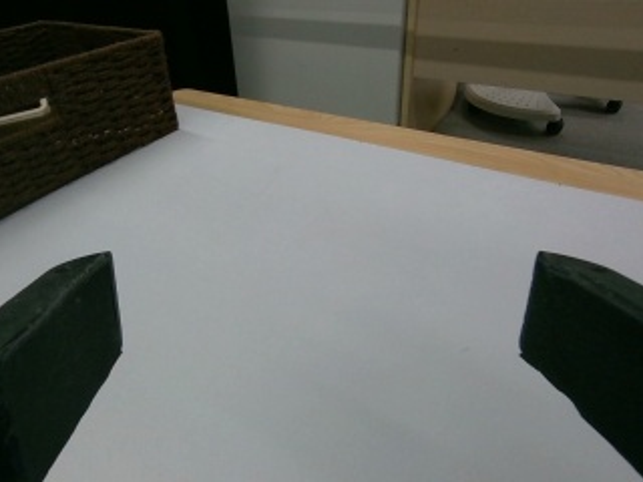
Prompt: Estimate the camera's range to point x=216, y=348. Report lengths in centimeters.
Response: It's about 27.6 centimeters away.

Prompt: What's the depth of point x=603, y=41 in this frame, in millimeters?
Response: About 1186 millimeters.

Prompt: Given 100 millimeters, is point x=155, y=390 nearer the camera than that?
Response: no

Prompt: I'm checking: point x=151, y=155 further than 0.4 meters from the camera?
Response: yes

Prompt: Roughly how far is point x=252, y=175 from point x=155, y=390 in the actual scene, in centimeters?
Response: Just about 25.3 centimeters.

